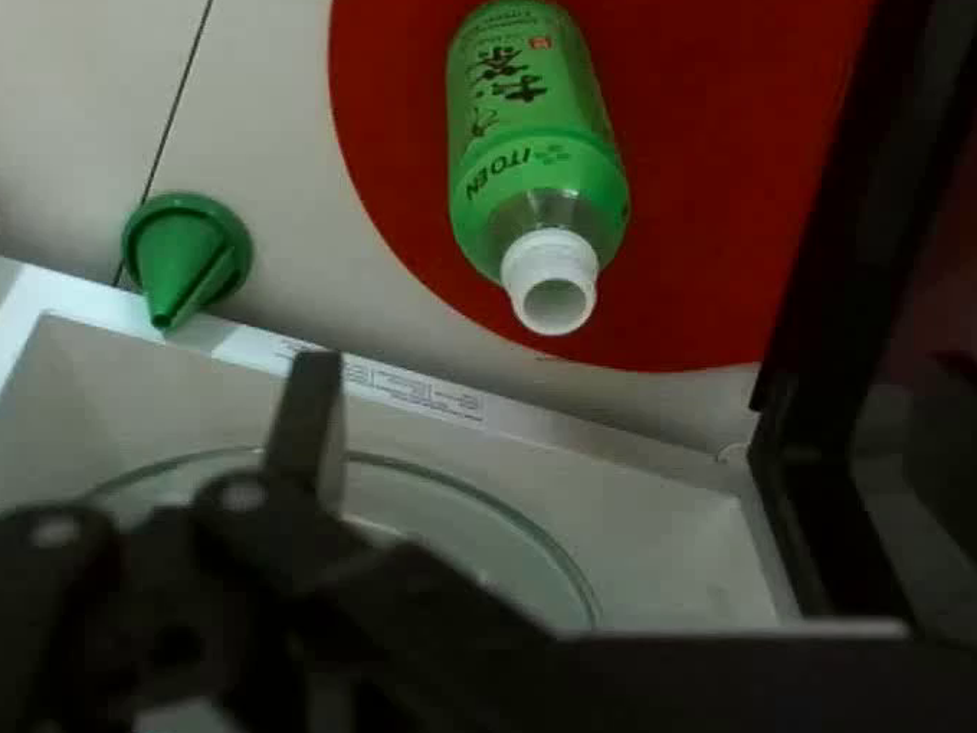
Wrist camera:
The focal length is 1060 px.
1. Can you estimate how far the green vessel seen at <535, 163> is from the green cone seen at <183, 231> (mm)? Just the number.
243
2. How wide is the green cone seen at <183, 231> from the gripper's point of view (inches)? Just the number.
2.4
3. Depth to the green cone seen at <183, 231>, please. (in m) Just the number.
0.549
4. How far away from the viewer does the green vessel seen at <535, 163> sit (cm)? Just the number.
37.2
